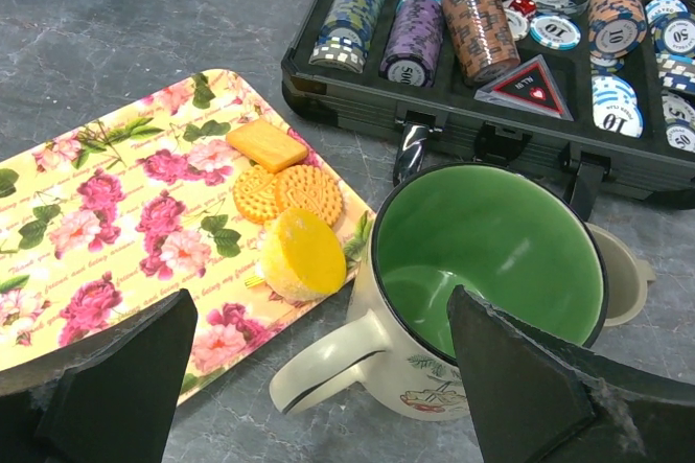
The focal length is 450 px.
Advance the TCP 2in along its approach direction: would it remain short of the tray at <95, 224>? Yes or no?
Answer:
yes
Left or right: which way must the jaws travel to line up with the yellow treat at <301, 255>?
Answer:
left
Is the green-lined mug left or right of the gripper, and by how much? In inches, please.
Answer:
right 3.2
In 3D, how far are the fingertips from the yellow biscuit at <307, 190>? In inches, please. Leave out the unit.
Answer:
6.4
